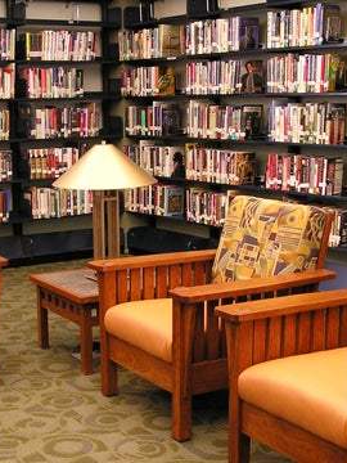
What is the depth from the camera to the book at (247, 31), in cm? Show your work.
Edge pixels: (247, 16), (247, 49)
Actual size across the line of sight ≈ 24.5 cm
Apparent size = 49 - 16 = 33 px
Focal length ≈ 830 px
Distance from the camera = focal length × actual size / apparent size = 830 × 24.5 / 33 = 616.2 cm
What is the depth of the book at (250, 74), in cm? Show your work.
Edge pixels: (252, 60), (252, 93)
Actual size across the line of sight ≈ 24.6 cm
Apparent size = 93 - 60 = 33 px
Distance from the camera = focal length × actual size / apparent size = 830 × 24.6 / 33 = 618.7 cm
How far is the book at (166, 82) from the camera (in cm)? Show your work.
Edge pixels: (166, 65), (166, 95)
Actual size across the line of sight ≈ 26.1 cm
Apparent size = 95 - 65 = 30 px
Distance from the camera = focal length × actual size / apparent size = 830 × 26.1 / 30 = 722.1 cm
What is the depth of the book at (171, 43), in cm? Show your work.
Edge pixels: (169, 24), (169, 57)
Actual size across the line of sight ≈ 27.8 cm
Apparent size = 57 - 24 = 33 px
Distance from the camera = focal length × actual size / apparent size = 830 × 27.8 / 33 = 699.2 cm
